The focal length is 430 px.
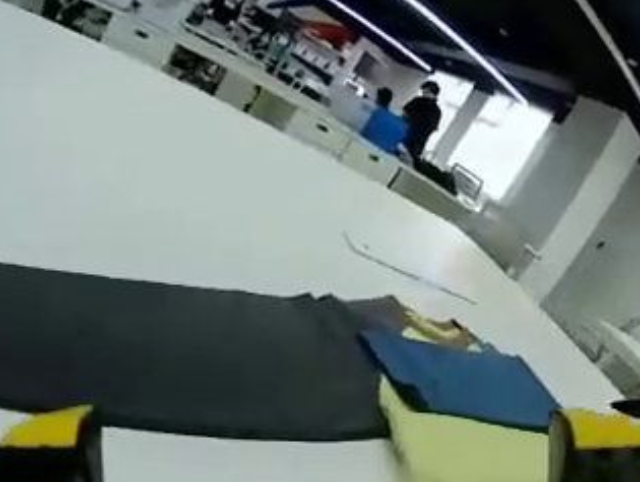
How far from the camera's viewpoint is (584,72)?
360.4 cm

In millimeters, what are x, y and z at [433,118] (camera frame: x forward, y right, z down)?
(4525, 1268, -1357)

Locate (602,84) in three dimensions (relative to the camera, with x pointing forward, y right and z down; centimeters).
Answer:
(353.1, 294.1, -162.1)

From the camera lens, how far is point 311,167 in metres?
0.89

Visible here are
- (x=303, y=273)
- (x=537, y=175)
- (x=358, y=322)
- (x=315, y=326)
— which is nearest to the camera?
(x=315, y=326)

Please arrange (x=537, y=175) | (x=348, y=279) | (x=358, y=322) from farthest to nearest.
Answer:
1. (x=537, y=175)
2. (x=348, y=279)
3. (x=358, y=322)

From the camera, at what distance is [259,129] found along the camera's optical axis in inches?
38.03

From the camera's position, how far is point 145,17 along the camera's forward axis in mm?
1815

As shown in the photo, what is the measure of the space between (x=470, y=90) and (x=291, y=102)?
13.843ft

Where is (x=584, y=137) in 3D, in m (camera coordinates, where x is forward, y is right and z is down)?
(3.850, 2.820, -1.099)

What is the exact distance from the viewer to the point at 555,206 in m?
3.94

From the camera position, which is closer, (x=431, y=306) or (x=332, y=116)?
(x=431, y=306)

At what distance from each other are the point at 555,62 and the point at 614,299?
2.76m

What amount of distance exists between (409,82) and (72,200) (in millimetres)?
6082

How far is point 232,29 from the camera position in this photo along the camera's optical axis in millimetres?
4737

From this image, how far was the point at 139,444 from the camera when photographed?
16.4 cm

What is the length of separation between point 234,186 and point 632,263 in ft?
16.75

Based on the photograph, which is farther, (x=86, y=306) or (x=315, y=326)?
(x=315, y=326)

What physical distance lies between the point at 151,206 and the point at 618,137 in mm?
4704

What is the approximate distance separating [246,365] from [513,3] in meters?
4.33

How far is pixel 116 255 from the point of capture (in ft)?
0.89

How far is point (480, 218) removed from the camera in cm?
303.3

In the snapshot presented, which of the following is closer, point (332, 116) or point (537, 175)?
point (332, 116)
